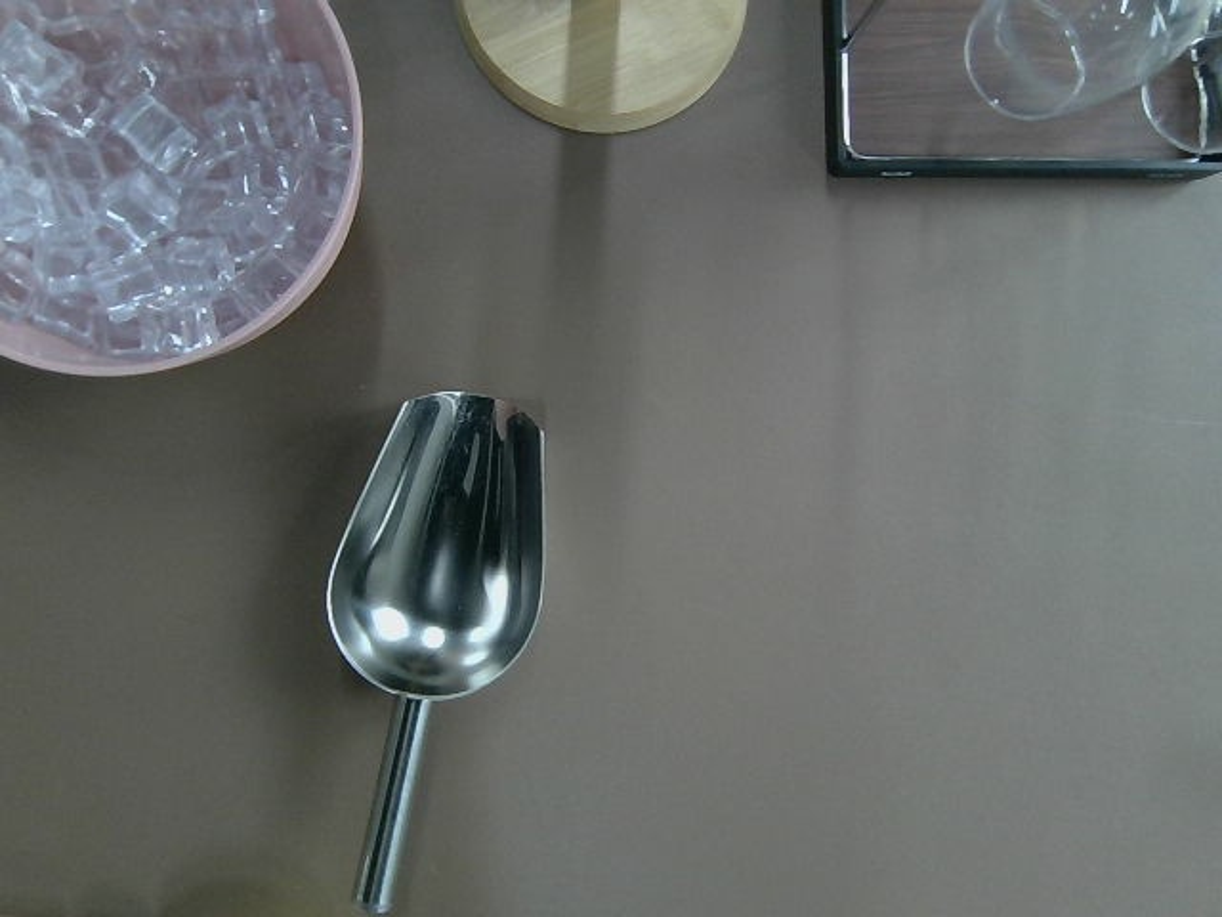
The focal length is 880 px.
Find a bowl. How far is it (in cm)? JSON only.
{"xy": [193, 134], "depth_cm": 39.9}
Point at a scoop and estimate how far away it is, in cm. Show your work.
Location: (434, 591)
Edge pixels: (328, 612), (493, 679)
Size in pixels = √((493 − 328)² + (679 − 612)²) = 178 px
Physical size ≈ 8.2 cm
Depth = focal length × physical size / size in pixels = 880 × 8.2 / 178 = 40.5 cm
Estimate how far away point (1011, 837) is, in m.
0.48
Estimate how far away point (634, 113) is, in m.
0.46
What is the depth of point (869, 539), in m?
0.47
